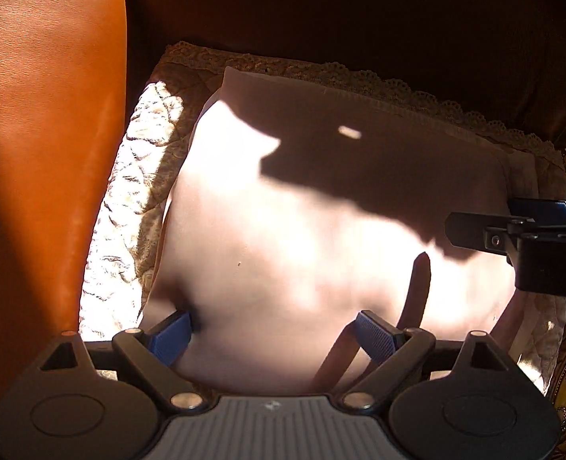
Which sits further from the lens, the spot at (172, 248) or the spot at (219, 20)?
=> spot at (219, 20)
Guess how far the spot at (484, 316) is from the lens. In inches, please.
=> 6.0
Which is the more distant of the spot at (337, 45) and the spot at (338, 146)?
=> spot at (337, 45)
Give the depth of the spot at (27, 218) relative to the camera. In inches, please.
=> 6.6
the depth at the spot at (113, 281)? In inches, please.
=> 8.8
